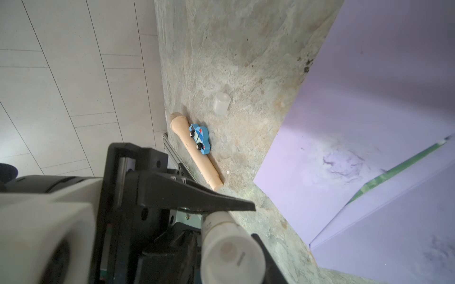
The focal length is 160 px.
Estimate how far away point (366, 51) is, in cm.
11.8
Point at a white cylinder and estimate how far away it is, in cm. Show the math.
Position in the image: (233, 262)
Endpoints: (202, 247), (260, 247)
Apparent size = 260 - 202 = 58 px
Physical size: about 2.6 cm
Depth = focal length * physical size / apparent size = 160 * 2.6 / 58 = 7.2 cm
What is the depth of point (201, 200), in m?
0.103
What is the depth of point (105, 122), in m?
0.589
